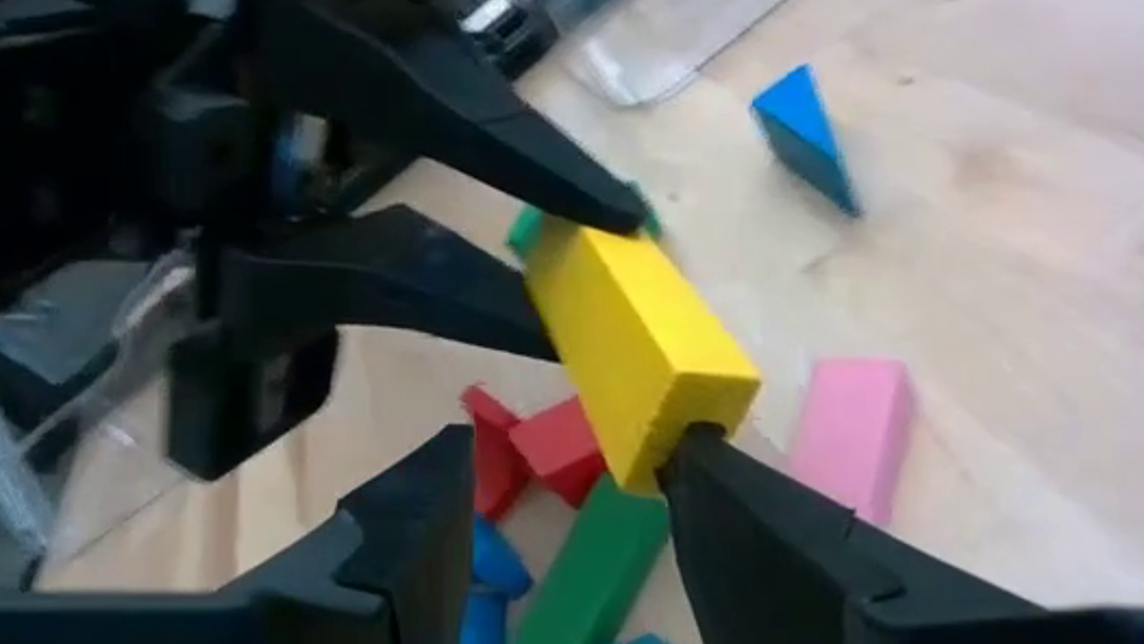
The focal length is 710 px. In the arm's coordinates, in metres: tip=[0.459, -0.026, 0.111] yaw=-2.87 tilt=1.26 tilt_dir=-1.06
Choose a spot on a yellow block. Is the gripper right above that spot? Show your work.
Yellow block: at (662, 370)
Where the gripper would land: (595, 458)
Gap right in the picture ≈ 0.017 m
Gap up in the picture ≈ 0.002 m
Picture right, in the arm's axes = (cos(yaw), sin(yaw)) = (cos(-2.87), sin(-2.87)) = (-0.963, -0.268)
Picture up, in the arm's axes = (-sin(yaw), cos(yaw)) = (0.268, -0.963)
Move = gap right × picture right + gap up × picture up = 0.017 × (-0.963, -0.268) + 0.002 × (0.268, -0.963) = (-0.016, -0.006) m
New position = tip + move = (0.459, -0.026) + (-0.016, -0.006) = (0.443, -0.032) m
Length of the move = √((-0.016)² + (-0.006)²) = 0.017 m
Lined up (within 0.02 m)? 0.017 < 0.02, so yes
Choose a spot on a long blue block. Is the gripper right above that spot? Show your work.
Long blue block: at (496, 564)
Where the gripper would land: (595, 458)
Gap right in the picture ≈ -0.085 m
Gap up in the picture ≈ 0.046 m, ignoring height (the point only appears below the landing spot because of the viewpoint)
Picture right, in the arm's axes = (cos(yaw), sin(yaw)) = (cos(-2.87), sin(-2.87)) = (-0.963, -0.268)
Picture up, in the arm's axes = (-sin(yaw), cos(yaw)) = (0.268, -0.963)
Move = gap right × picture right + gap up × picture up = -0.085 × (-0.963, -0.268) + 0.046 × (0.268, -0.963) = (0.094, -0.022) m
New position = tip + move = (0.459, -0.026) + (0.094, -0.022) = (0.553, -0.048) m
Length of the move = √(0.094² + (-0.022)²) = 0.097 m
Lined up (within 0.02 m)? 0.097 ≥ 0.02, so no
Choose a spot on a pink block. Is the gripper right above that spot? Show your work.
Pink block: at (860, 407)
Where the gripper would land: (595, 458)
Gap right in the picture ≈ 0.032 m
Gap up in the picture ≈ 0.061 m
Picture right, in the arm's axes = (cos(yaw), sin(yaw)) = (cos(-2.87), sin(-2.87)) = (-0.963, -0.268)
Picture up, in the arm's axes = (-sin(yaw), cos(yaw)) = (0.268, -0.963)
Move = gap right × picture right + gap up × picture up = 0.032 × (-0.963, -0.268) + 0.061 × (0.268, -0.963) = (-0.014, -0.067) m
New position = tip + move = (0.459, -0.026) + (-0.014, -0.067) = (0.445, -0.093) m
Length of the move = √((-0.014)² + (-0.067)²) = 0.068 m
Lined up (within 0.02 m)? 0.068 ≥ 0.02, so no
